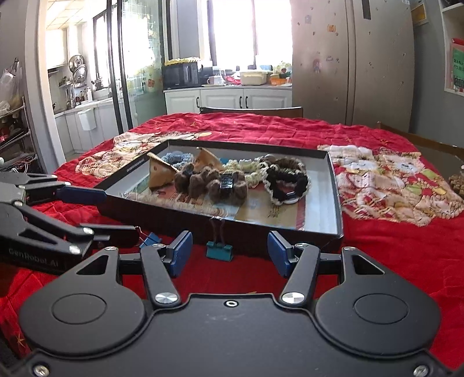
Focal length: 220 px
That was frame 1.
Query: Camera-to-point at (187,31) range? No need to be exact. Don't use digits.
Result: two thousand sixty-four millimetres
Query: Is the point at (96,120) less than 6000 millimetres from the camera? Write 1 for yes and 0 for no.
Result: 1
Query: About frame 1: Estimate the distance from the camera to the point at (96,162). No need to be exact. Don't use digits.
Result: four hundred sixty-seven millimetres
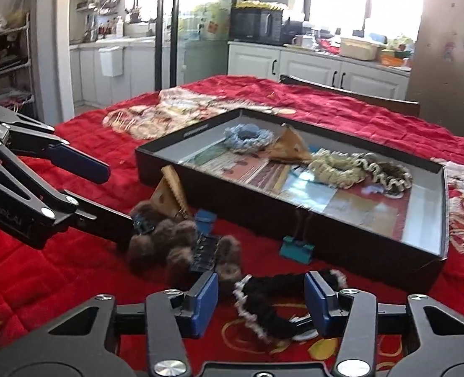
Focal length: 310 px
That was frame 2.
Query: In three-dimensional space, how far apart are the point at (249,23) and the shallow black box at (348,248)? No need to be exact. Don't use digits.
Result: two thousand two hundred eighty-four millimetres
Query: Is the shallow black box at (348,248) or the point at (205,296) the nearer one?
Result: the point at (205,296)
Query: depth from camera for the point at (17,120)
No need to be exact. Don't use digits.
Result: one hundred ninety-nine millimetres
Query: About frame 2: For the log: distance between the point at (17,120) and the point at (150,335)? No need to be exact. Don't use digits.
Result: two hundred eighteen millimetres
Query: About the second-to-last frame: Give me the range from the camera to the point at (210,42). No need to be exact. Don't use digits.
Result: two thousand one hundred thirty-three millimetres
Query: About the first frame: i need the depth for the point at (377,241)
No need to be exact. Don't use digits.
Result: two hundred two millimetres
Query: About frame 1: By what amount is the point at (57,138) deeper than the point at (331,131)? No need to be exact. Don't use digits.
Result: five hundred sixty-seven millimetres
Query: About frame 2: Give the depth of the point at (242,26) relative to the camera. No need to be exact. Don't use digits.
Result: two thousand one hundred seventy-two millimetres
